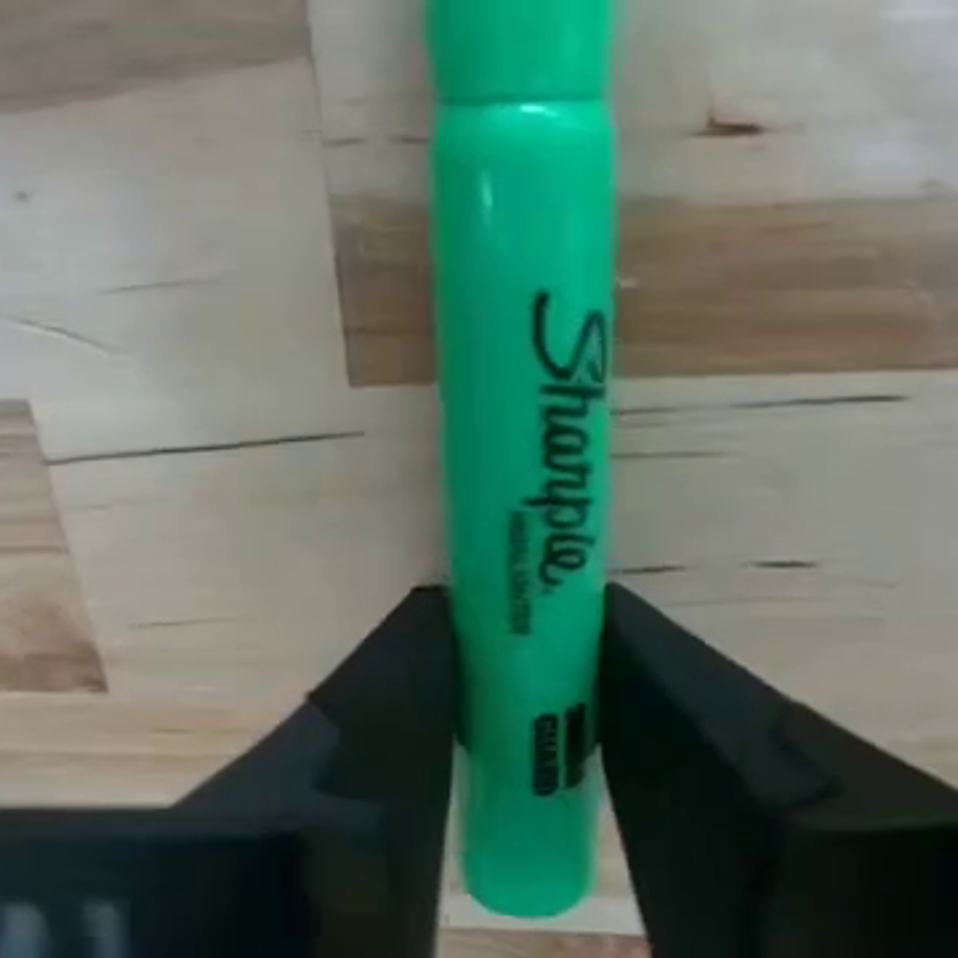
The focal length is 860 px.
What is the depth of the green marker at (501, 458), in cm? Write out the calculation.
True size: about 1.4 cm
Opposite edges: (443, 459), (605, 457)
Apparent size = sqrt((605 - 443)^2 + (459 - 457)^2) = 162 px
Distance = focal length * true size / apparent size = 860 * 1.4 / 162 = 7.4 cm
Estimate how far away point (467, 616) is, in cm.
8.3
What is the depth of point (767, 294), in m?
0.075
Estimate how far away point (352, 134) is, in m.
0.074
